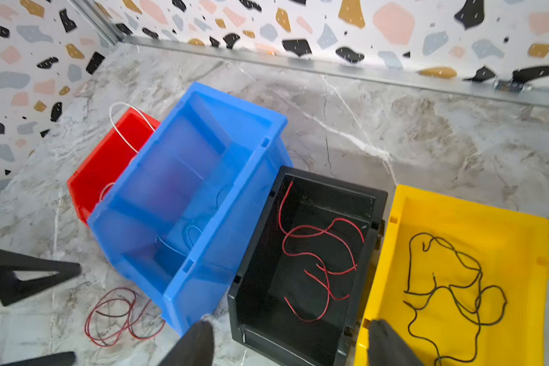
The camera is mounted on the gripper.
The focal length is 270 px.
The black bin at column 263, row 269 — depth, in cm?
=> 30.3 cm
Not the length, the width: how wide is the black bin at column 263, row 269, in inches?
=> 4.7 in
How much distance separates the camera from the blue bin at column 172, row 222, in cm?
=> 37.6 cm
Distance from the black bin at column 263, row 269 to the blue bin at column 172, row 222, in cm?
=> 15.8 cm
